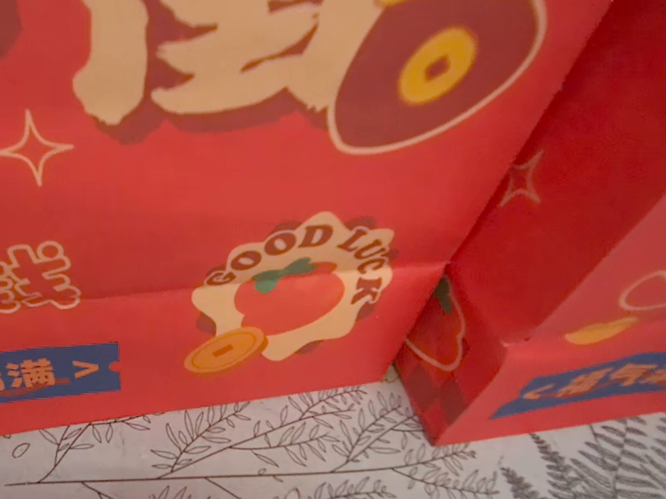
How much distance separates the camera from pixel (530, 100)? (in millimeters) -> 136 mm or so.
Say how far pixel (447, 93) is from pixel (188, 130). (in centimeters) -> Close to 5.1 cm.
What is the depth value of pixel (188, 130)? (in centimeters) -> Estimated at 10.5 cm.
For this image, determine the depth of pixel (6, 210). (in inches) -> 3.9 in.
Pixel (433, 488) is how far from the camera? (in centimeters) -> That's 18.3 cm.
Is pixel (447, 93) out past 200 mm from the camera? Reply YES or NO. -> NO
